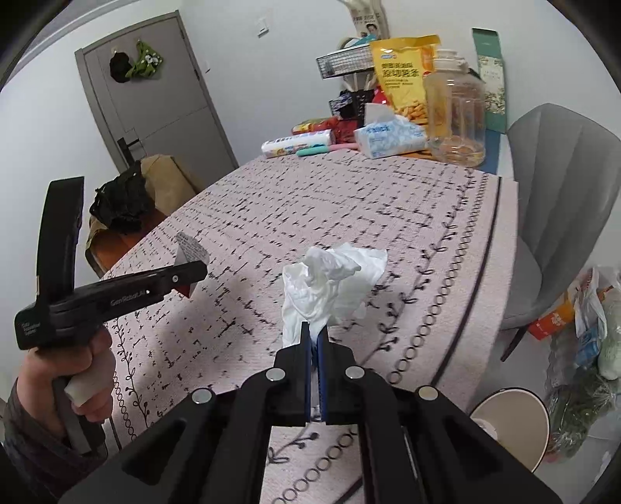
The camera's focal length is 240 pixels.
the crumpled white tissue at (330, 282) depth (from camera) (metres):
0.134
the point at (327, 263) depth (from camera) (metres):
0.135
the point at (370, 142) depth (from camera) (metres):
0.409
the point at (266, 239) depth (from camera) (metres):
0.324
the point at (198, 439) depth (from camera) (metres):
0.047
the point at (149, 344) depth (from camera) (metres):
0.238
